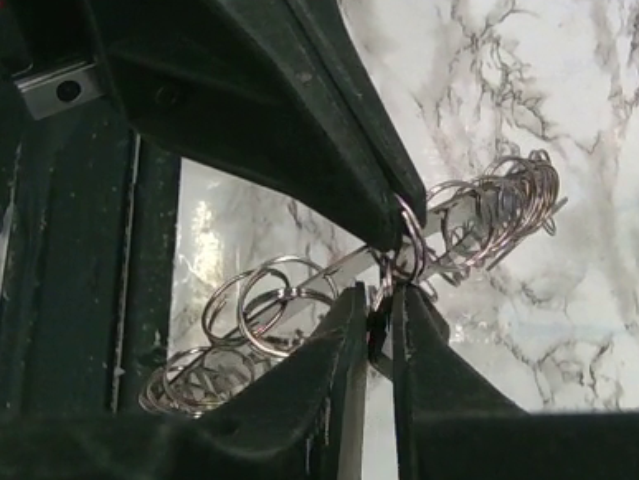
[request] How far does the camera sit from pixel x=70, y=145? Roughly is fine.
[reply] 41 centimeters
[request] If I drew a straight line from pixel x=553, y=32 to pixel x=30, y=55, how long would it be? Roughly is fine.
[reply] 34 centimeters
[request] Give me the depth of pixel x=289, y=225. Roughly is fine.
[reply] 38 centimeters
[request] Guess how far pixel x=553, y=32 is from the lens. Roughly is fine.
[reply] 41 centimeters
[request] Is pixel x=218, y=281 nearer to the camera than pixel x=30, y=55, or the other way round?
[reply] pixel x=30, y=55
